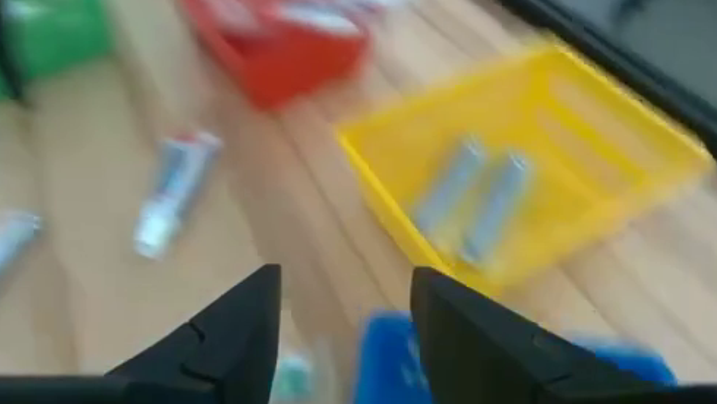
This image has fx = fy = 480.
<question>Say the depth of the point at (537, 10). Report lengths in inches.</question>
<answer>15.3 in</answer>
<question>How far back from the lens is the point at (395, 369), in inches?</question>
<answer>8.0 in</answer>
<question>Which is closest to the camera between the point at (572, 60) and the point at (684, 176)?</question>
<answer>the point at (684, 176)</answer>
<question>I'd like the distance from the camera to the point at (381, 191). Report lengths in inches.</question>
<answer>9.1 in</answer>
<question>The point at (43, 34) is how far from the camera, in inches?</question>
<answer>13.2 in</answer>
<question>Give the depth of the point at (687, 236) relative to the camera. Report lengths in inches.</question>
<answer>11.3 in</answer>
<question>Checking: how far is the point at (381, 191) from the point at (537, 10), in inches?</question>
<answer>9.8 in</answer>
